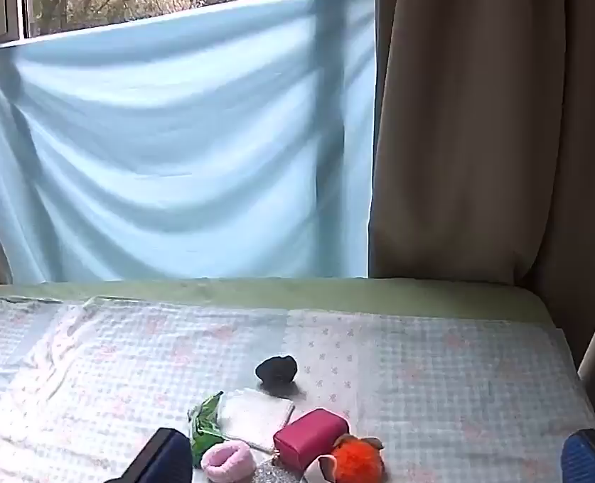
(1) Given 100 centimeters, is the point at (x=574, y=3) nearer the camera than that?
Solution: yep
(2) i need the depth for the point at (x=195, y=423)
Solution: around 60.4 centimeters
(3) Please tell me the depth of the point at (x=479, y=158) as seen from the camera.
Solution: around 76.5 centimeters
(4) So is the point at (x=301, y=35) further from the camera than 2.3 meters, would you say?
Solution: nope
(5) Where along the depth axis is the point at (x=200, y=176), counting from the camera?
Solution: around 112.3 centimeters
